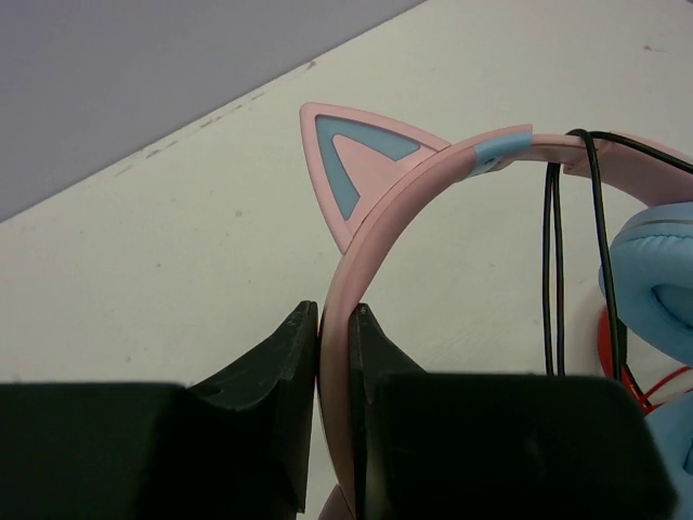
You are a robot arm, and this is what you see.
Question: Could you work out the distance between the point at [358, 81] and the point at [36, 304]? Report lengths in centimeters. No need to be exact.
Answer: The distance is about 44 centimeters.

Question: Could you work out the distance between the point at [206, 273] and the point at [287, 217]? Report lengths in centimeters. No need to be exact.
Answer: The distance is about 10 centimeters.

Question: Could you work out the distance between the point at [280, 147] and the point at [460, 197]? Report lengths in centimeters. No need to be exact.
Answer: The distance is about 21 centimeters.

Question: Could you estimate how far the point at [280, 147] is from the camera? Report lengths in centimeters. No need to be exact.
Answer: About 49 centimeters from the camera.

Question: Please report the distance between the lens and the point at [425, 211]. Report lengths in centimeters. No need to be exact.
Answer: About 43 centimeters.

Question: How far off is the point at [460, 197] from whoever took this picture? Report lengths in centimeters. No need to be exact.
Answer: Its depth is about 44 centimeters.

